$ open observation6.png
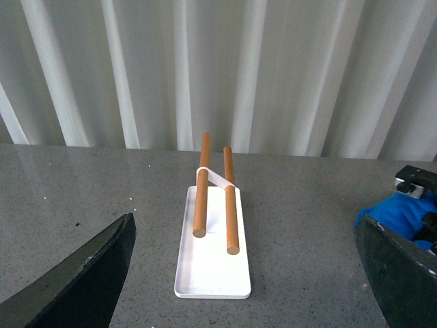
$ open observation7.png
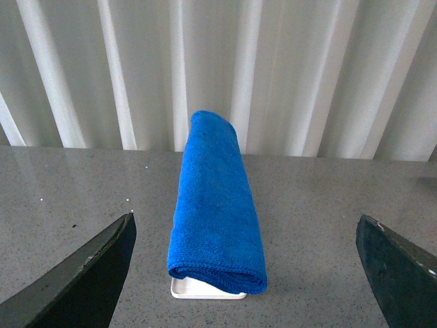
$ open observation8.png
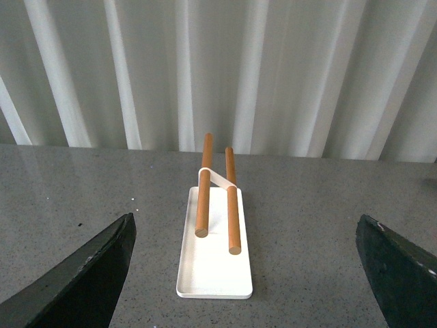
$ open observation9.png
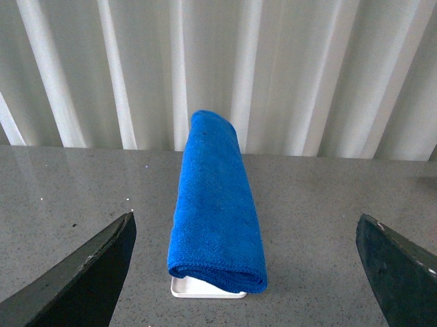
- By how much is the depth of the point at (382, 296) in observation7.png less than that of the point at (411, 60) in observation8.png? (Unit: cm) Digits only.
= 50.4
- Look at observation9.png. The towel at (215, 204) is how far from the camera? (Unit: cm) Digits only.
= 33.1
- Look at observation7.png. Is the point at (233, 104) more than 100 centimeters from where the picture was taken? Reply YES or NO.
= NO
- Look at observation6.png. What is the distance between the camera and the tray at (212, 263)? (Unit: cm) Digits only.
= 41.9
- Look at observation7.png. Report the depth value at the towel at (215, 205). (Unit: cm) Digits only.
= 33.0
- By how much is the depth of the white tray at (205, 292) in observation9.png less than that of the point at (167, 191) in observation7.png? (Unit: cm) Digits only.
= 20.1
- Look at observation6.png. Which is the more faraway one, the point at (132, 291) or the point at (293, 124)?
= point at (293, 124)
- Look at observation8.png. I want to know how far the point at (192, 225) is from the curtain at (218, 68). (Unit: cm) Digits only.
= 36.9
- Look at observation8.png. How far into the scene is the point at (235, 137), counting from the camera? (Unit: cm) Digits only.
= 73.2
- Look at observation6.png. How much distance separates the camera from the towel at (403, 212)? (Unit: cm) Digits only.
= 40.1
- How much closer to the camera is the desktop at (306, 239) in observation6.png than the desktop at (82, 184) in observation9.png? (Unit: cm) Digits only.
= 10.8
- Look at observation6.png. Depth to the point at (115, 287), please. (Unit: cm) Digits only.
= 8.5
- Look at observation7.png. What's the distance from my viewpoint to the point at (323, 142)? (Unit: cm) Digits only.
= 77.2
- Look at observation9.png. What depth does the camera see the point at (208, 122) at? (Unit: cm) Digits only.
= 47.0
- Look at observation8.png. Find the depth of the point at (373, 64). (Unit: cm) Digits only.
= 62.5
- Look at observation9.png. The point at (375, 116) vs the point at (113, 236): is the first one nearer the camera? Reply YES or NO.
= NO
